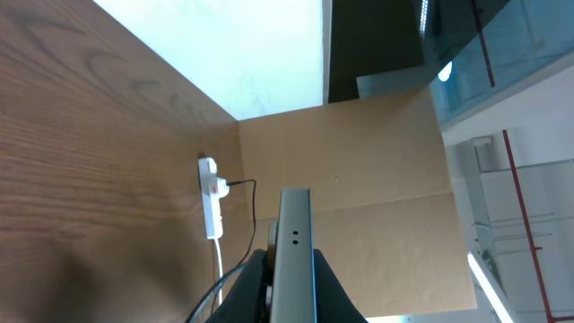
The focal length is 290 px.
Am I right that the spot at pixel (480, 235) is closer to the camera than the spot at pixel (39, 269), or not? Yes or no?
no
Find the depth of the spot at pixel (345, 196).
110 cm
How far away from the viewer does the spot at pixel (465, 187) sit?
320 cm
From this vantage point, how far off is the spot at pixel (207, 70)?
74 cm
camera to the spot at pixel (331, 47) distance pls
79 cm
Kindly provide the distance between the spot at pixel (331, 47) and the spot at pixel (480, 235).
313 cm
